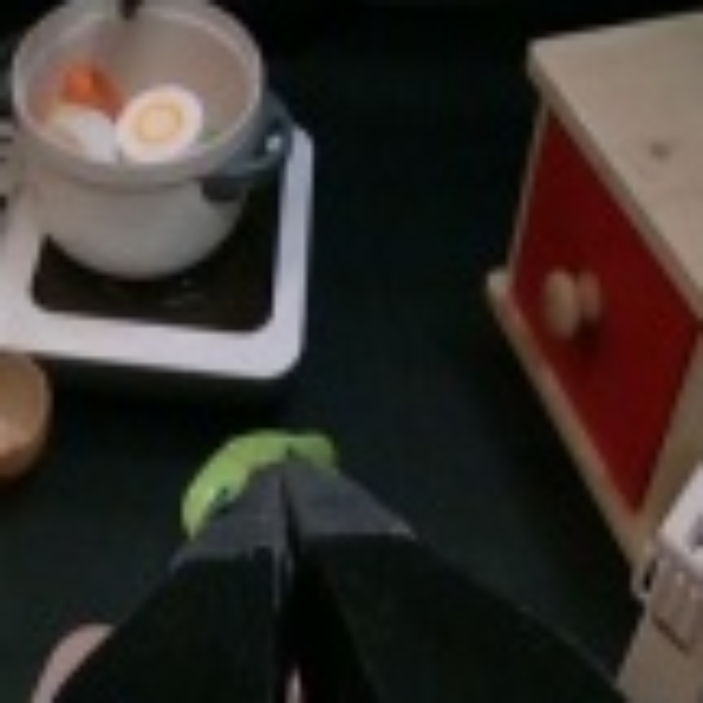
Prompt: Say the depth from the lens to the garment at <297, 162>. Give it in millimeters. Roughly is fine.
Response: I can't find the garment in this picture.

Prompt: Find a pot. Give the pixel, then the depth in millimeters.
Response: <139, 107>, 491 mm

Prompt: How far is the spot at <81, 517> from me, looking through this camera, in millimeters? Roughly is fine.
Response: ~425 mm.

